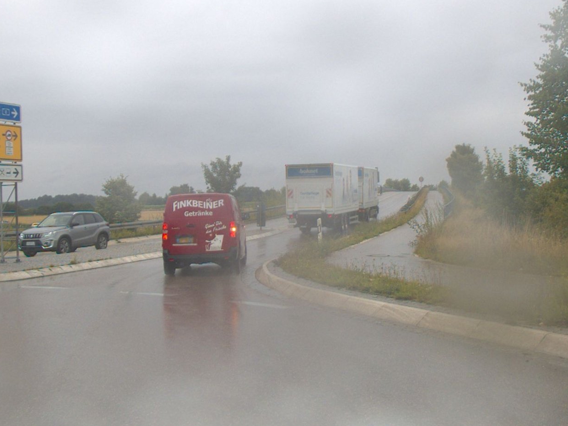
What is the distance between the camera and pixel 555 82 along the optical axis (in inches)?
698

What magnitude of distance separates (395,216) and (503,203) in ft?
46.9

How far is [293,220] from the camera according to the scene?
38.3 metres

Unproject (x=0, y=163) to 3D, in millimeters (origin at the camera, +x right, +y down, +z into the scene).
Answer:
(-7843, -1308, 20793)

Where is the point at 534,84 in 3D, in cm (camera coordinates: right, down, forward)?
(615, -302, 1806)

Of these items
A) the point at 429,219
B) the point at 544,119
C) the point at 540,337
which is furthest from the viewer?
the point at 429,219

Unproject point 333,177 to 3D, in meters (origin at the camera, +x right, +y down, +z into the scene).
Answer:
(2.53, -1.71, 37.76)

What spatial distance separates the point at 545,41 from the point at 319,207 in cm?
2083

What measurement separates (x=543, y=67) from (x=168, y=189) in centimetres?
990

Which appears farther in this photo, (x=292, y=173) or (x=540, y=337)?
(x=292, y=173)

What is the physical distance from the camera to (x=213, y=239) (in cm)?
1741

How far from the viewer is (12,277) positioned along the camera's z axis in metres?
18.0

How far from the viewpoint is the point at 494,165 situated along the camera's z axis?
1324 inches

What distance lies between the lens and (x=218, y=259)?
17.3 m

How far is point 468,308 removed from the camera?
31.2 ft

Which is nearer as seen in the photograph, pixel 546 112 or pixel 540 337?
pixel 540 337

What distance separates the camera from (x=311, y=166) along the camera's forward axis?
37843 mm

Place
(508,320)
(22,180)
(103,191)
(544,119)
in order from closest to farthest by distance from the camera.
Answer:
(508,320) → (544,119) → (22,180) → (103,191)

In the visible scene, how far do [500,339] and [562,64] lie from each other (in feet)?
36.6

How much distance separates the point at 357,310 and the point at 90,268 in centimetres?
1221

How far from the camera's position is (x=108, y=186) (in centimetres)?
4988

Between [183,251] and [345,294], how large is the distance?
6735 mm

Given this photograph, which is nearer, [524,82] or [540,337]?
[540,337]
